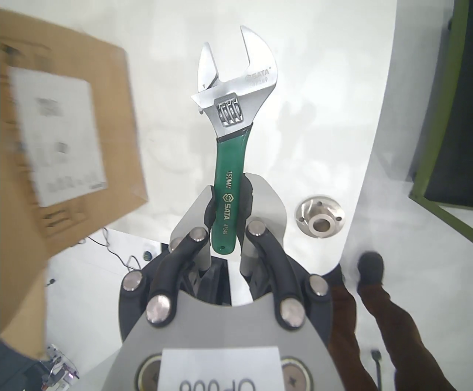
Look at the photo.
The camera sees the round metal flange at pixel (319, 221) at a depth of twenty-one centimetres.
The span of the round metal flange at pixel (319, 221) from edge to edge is six centimetres.
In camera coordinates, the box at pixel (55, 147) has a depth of seventeen centimetres.
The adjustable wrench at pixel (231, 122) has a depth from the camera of ten centimetres.
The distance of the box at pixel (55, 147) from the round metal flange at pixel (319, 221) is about thirty centimetres.
